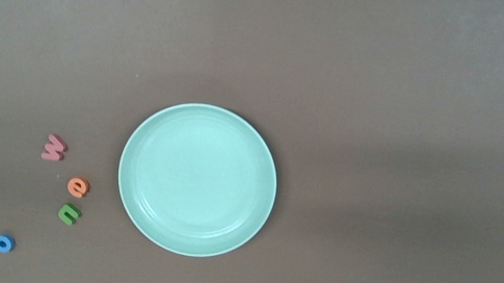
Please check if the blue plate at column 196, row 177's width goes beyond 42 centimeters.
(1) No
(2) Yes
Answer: 1
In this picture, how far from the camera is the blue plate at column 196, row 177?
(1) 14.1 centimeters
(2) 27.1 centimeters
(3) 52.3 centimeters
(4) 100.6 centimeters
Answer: 3
